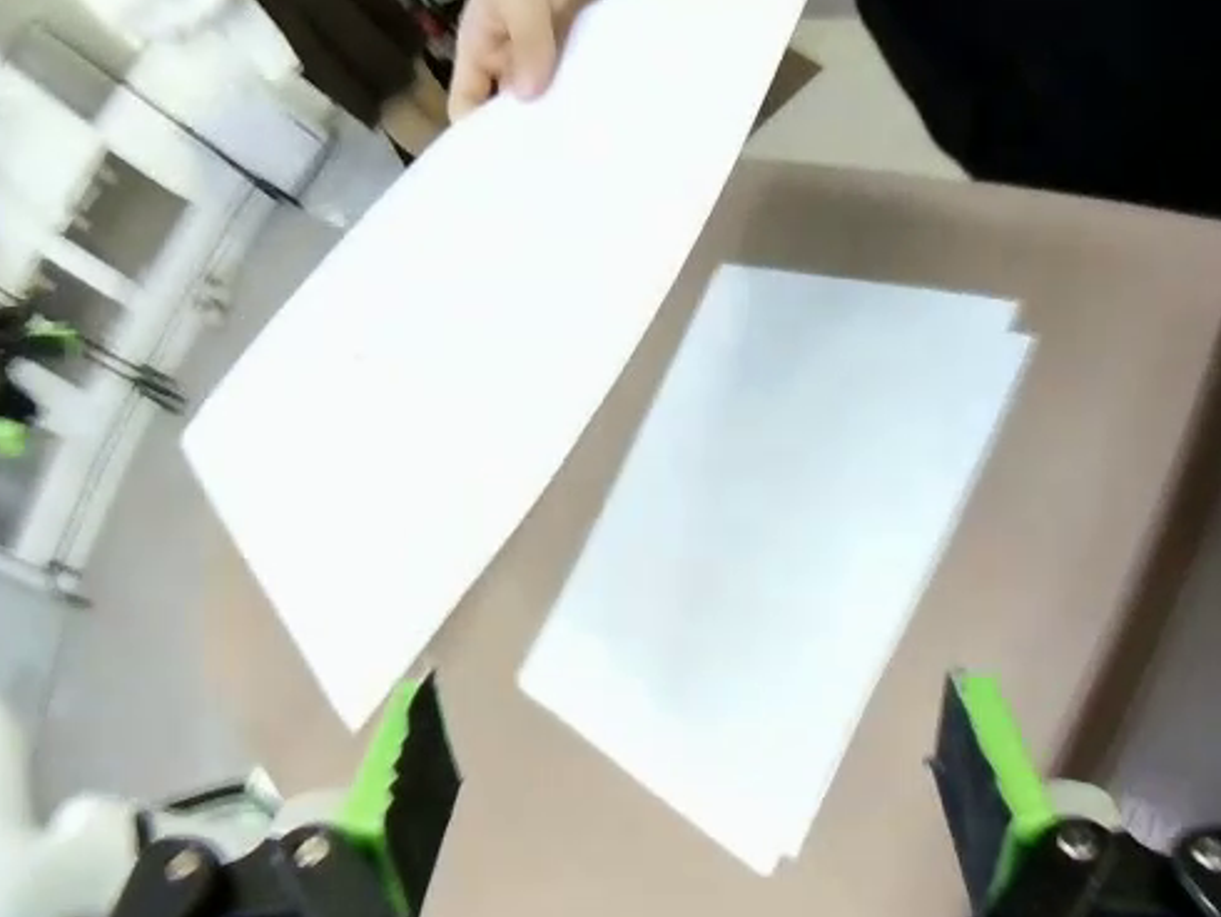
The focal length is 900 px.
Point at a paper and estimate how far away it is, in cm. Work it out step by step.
Location: (723, 629)
Opposite edges: (648, 786), (887, 287)
Apparent size = √((887 − 648)² + (786 − 287)²) = 553 px
Actual size ≈ 30.5 cm
Depth = focal length × actual size / apparent size = 900 × 30.5 / 553 = 49.6 cm
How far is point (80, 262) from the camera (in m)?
3.43
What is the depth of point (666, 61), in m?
0.37
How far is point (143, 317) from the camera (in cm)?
371.4
